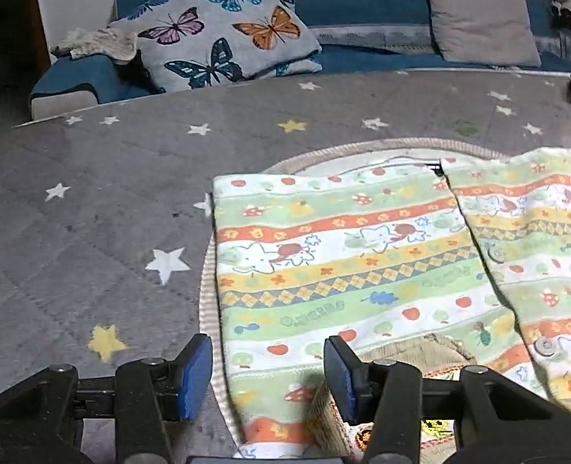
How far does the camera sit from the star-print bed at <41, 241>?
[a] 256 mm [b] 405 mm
a
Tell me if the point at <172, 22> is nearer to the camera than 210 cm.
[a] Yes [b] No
a
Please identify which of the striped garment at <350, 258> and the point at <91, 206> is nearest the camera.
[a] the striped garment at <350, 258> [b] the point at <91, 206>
a
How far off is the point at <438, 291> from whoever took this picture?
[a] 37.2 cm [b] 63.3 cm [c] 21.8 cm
c
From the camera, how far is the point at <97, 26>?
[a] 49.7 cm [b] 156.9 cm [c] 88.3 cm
b
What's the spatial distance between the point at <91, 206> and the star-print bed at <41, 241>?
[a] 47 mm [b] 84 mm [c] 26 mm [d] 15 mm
a
